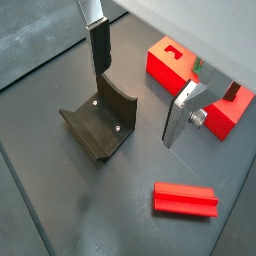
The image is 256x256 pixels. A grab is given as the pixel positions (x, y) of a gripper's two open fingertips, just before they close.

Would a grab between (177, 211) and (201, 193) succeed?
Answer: No

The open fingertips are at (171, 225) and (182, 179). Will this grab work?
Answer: Yes

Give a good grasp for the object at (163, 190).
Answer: [[180, 181], [184, 225]]

